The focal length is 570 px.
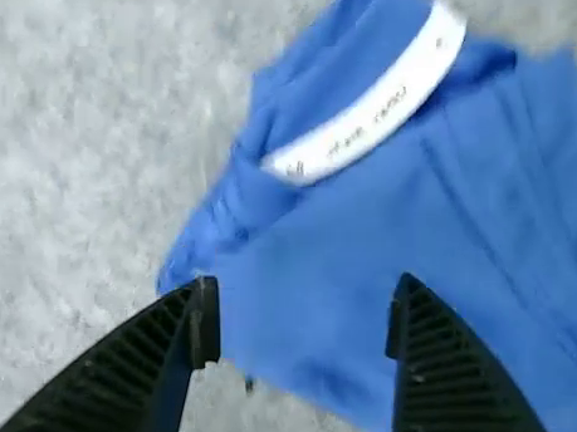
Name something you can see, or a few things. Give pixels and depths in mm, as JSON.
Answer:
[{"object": "white-taped collar", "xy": [370, 108], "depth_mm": 166}]

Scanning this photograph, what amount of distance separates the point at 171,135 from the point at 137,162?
14 millimetres

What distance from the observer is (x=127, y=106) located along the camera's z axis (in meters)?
0.175

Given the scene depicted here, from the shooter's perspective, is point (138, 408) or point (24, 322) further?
point (24, 322)

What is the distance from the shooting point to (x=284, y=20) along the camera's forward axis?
170mm

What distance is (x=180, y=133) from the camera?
17.8 cm

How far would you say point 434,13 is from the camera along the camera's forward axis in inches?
6.33

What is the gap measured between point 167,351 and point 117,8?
0.110 m

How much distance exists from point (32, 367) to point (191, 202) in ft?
0.272

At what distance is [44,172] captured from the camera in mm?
178

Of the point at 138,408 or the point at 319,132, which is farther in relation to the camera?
the point at 319,132

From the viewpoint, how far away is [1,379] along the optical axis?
19.7 centimetres

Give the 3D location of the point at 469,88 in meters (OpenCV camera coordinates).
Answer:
(0.052, -0.037, 0.170)

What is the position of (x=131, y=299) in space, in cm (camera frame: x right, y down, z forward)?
(-5.4, 2.9, 19.2)

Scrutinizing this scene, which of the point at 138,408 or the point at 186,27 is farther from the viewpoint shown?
the point at 186,27

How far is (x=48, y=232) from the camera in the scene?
183 millimetres

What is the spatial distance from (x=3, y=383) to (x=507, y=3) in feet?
0.677

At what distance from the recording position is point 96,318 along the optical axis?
19.3 cm
